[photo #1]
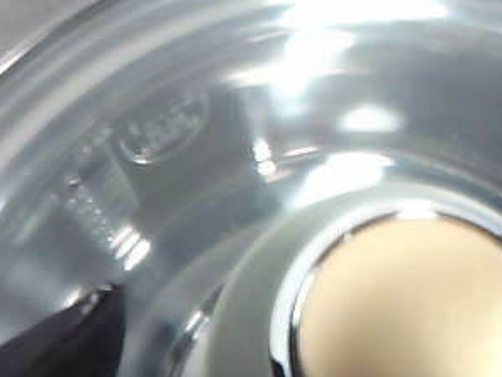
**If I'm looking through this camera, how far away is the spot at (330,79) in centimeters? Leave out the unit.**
21.9

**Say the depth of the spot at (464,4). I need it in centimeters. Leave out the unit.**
21.1

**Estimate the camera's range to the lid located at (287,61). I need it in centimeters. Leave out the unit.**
21.7

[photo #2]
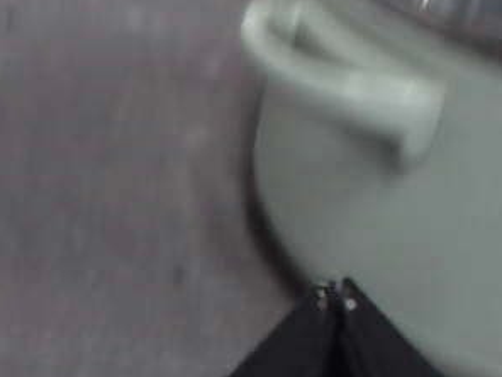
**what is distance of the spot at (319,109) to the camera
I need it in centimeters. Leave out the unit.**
21.2

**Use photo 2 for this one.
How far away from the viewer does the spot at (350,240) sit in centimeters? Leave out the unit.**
25.2

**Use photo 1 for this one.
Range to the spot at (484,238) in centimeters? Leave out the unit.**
11.7

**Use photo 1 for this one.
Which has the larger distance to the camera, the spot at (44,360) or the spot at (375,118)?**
spot at (375,118)

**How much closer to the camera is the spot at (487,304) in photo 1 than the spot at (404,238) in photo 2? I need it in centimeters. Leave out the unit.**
12.3

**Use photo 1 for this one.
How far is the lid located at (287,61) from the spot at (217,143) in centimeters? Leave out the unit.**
3.0

